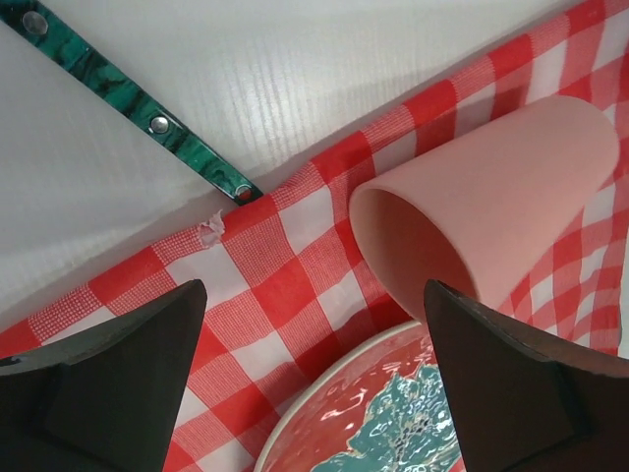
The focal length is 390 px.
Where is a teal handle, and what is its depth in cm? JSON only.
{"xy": [55, 39], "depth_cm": 12.7}
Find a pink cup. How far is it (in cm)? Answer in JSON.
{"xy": [466, 215], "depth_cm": 14.9}
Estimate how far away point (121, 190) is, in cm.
15.6
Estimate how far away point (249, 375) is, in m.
0.22
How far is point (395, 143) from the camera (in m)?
0.19
